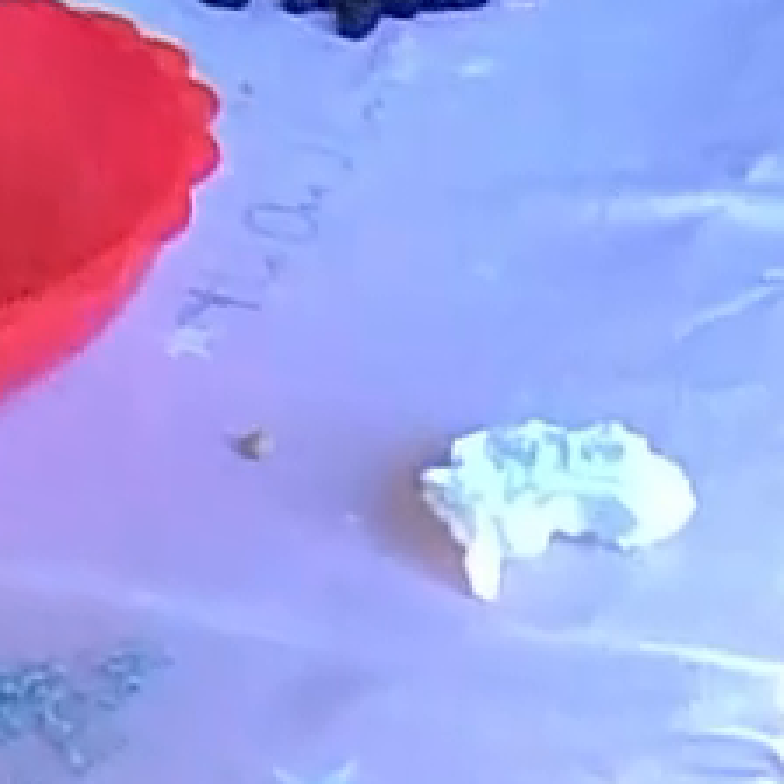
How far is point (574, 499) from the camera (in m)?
0.567
